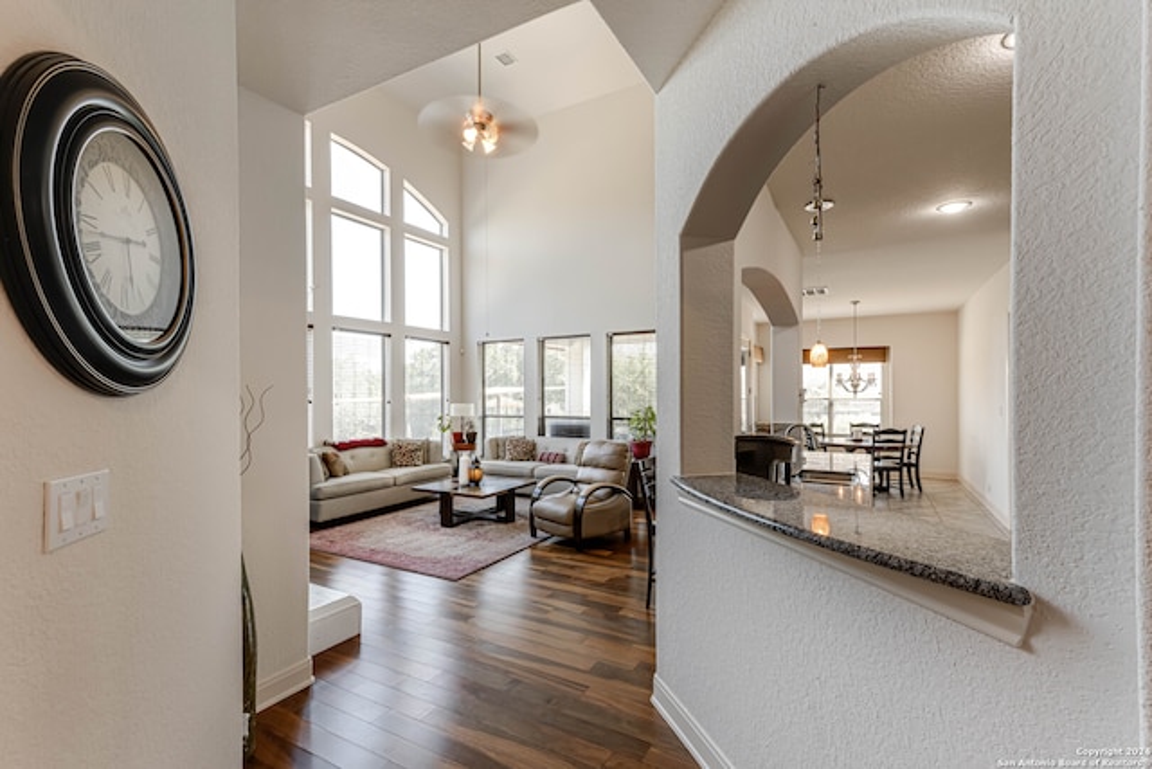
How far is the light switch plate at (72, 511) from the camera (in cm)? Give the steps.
Edge pixels: (108, 470), (43, 551)
Actual size: about 18.9 cm
Size in the image = sqrt((108 - 43)^2 + (551 - 470)^2) = 104 px
Focal length: about 520 px
Distance = focal length * actual size / size in the image = 520 * 18.9 / 104 = 94.5 cm
